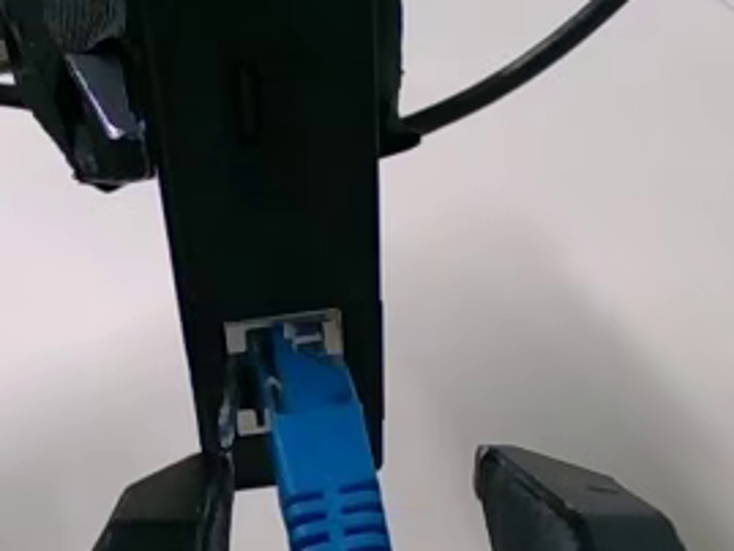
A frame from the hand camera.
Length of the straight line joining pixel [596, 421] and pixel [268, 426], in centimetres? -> Roughly 25.3 centimetres
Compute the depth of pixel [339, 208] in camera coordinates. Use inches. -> Roughly 4.5 inches
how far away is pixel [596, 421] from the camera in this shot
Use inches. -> Roughly 13.5 inches
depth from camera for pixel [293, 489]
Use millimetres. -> Roughly 97 millimetres
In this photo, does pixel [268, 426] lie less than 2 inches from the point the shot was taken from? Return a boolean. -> False
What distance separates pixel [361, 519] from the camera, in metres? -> Roughly 0.094 metres
